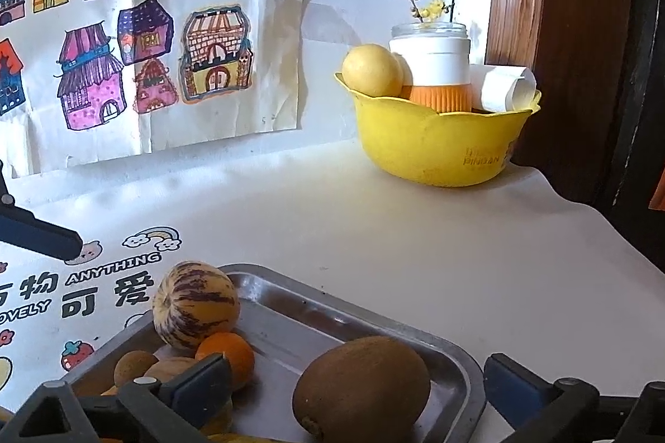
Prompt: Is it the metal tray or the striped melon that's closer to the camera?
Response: striped melon

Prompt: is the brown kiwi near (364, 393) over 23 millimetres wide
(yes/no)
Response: yes

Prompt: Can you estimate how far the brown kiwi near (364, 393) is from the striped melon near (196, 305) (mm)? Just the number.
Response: 103

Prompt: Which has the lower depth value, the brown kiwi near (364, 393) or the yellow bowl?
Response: brown kiwi

